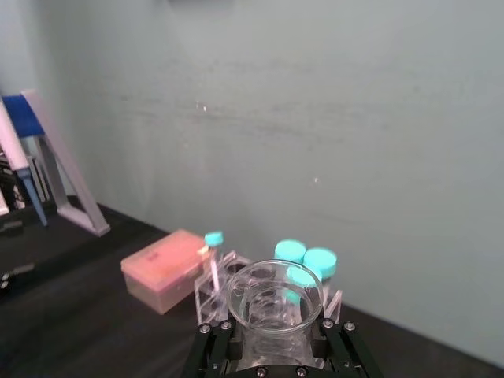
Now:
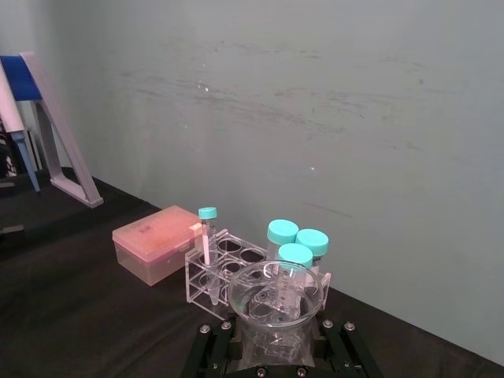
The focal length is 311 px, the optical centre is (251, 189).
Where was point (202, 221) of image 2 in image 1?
[209, 247]
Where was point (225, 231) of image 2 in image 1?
[233, 254]
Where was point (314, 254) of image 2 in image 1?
[323, 275]
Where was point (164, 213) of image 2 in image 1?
[172, 238]
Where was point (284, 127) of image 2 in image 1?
[284, 141]
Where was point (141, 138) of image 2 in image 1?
[143, 159]
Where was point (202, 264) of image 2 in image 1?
[212, 290]
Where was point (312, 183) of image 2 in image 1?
[316, 195]
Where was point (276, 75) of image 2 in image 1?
[272, 90]
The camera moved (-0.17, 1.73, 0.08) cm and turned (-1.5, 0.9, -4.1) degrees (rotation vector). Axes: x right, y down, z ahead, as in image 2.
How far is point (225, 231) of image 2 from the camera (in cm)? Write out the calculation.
In image 1: (233, 254)
Lens distortion: small
Without the rotation = (233, 254) rotated by (1.5, -0.9, 4.1) degrees = (224, 244)
Shift in y = 244 − 231 = 13 px
Pixels from centre = 244 − 189 = 55 px
Depth = (focal length × move down − pixels from centre × move ahead) ÷ shift = (311 × 1.73 − 55 × 0.08) ÷ 13 = (538.03 − 4.4) ÷ 13 = 533.63 ÷ 13 = 41.0 cm
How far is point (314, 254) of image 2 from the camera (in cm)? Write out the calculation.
In image 1: (323, 275)
Lens distortion: small
Without the rotation = (323, 275) rotated by (1.5, -0.9, 4.1) degrees = (311, 271)
Shift in y = 271 − 254 = 17 px
Pixels from centre = 271 − 189 = 82 px
Depth = (focal length × move down − pixels from centre × move ahead) ÷ shift = (311 × 1.73 − 82 × 0.08) ÷ 17 = (538.03 − 6.56) ÷ 17 = 531.47 ÷ 17 = 31.3 cm
